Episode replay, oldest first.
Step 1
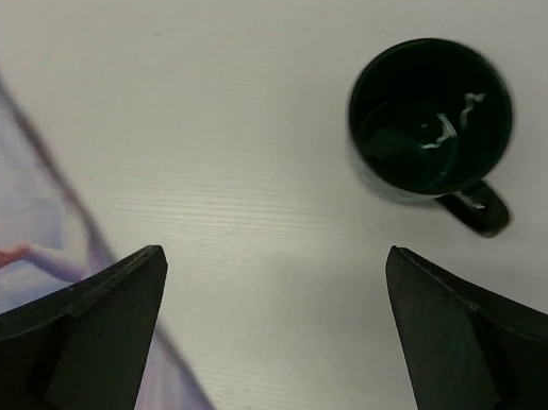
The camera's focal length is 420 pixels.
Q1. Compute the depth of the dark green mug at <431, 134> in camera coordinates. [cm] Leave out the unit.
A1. 30.0

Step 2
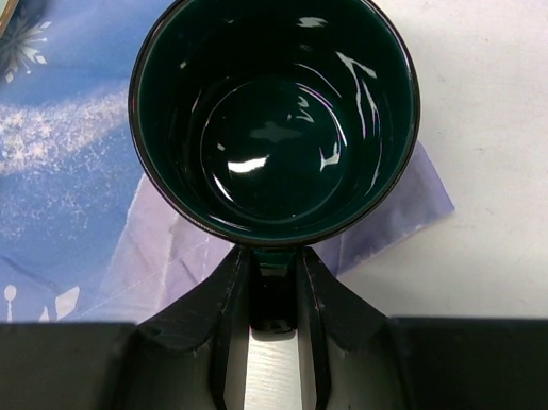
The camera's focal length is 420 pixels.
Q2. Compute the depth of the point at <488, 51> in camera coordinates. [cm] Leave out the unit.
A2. 20.5

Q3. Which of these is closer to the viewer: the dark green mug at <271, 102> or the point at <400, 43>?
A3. point at <400, 43>

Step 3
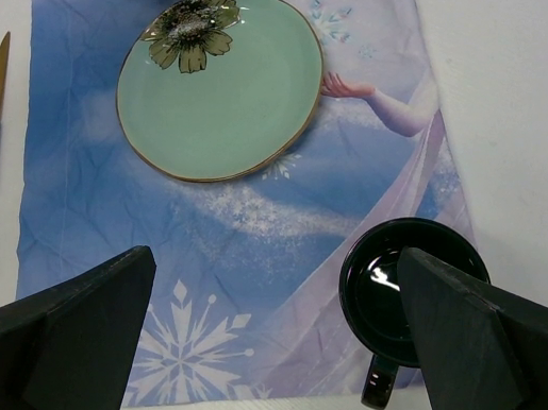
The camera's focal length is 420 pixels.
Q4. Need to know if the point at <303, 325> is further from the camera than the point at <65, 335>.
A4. Yes

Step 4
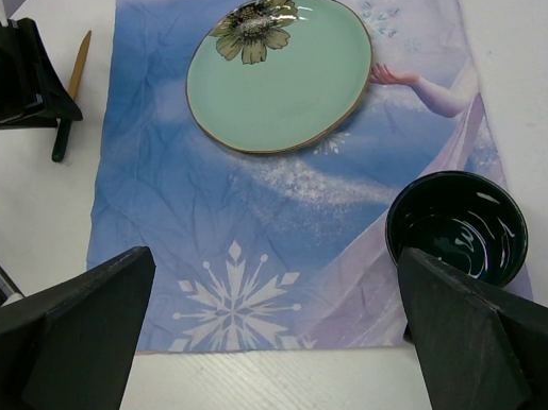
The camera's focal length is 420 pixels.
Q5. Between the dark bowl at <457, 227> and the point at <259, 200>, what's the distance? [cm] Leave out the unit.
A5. 17.9

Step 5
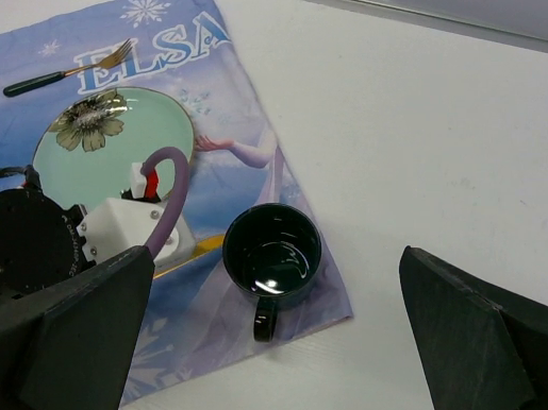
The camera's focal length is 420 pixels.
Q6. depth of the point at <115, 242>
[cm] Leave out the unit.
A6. 25.3

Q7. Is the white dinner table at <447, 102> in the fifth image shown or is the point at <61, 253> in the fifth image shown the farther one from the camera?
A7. white dinner table at <447, 102> in the fifth image shown

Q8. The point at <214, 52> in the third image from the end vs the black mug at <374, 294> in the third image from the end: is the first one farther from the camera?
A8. Yes

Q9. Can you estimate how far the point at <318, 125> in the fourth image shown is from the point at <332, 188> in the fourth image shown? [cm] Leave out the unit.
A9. 6.6

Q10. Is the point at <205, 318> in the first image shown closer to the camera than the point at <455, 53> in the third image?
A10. Yes

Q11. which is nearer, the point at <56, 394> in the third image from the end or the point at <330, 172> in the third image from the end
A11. point at <56, 394> in the third image from the end

